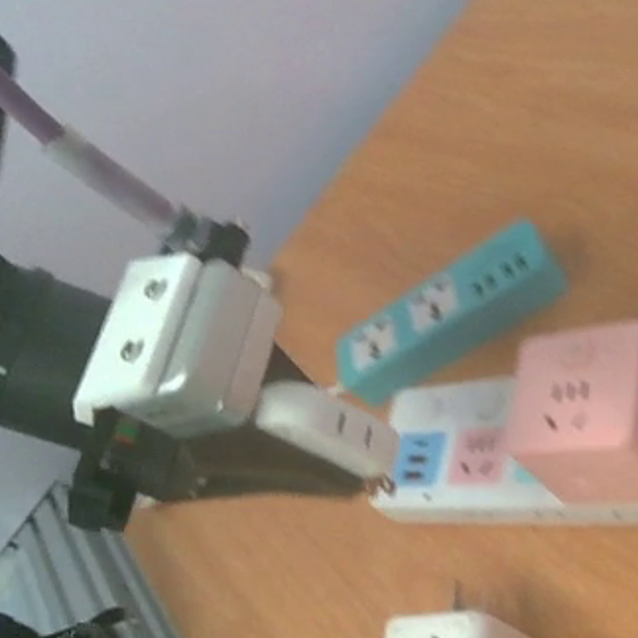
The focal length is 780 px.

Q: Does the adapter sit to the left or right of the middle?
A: Right.
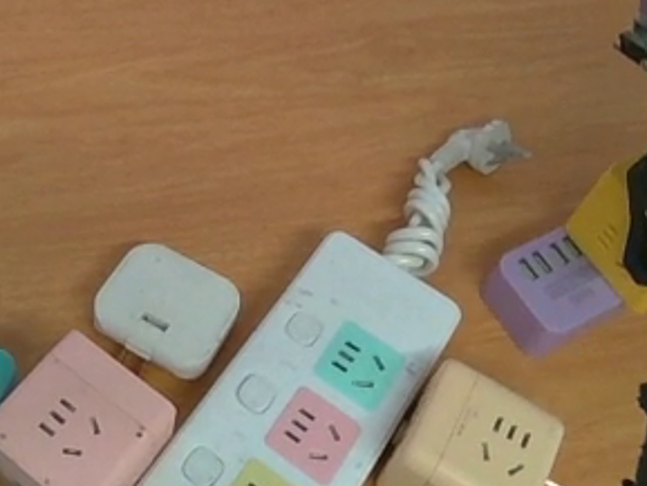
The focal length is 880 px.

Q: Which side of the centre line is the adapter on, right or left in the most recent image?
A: Left.
